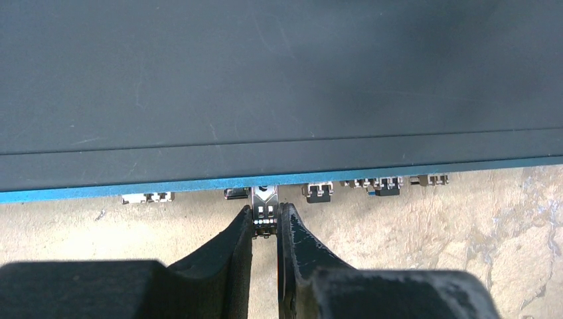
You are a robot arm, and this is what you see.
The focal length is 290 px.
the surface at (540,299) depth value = 205 mm
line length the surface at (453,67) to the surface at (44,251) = 247 mm
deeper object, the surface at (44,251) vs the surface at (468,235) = the surface at (468,235)
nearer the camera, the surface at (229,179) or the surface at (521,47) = the surface at (229,179)
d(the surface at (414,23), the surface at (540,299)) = 215 mm
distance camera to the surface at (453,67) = 153 mm
